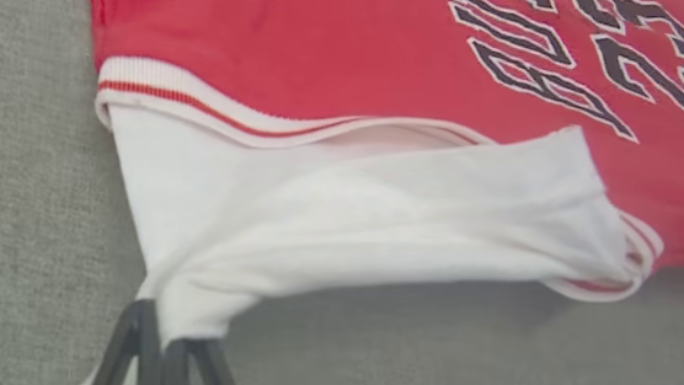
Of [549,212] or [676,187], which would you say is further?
[676,187]

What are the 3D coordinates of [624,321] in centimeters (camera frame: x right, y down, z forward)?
(9.4, 4.5, 22.5)

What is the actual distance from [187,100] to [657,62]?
0.247 m

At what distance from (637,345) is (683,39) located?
0.642 feet

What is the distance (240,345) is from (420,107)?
110 millimetres

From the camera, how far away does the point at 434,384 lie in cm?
17.8

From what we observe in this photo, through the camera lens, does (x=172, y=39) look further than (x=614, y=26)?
No

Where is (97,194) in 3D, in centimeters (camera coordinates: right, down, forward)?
(-6.6, 0.0, 15.6)

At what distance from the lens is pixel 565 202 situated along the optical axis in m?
0.170

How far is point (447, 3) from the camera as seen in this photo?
27.7 cm

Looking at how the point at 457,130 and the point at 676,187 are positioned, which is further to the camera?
the point at 676,187

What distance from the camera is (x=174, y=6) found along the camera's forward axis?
200 millimetres

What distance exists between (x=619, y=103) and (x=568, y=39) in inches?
1.48

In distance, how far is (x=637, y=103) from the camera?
0.969 ft

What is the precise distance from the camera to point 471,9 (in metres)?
0.283

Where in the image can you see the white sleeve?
(336, 207)

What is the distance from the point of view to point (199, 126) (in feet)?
0.552

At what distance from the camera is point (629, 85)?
0.302m
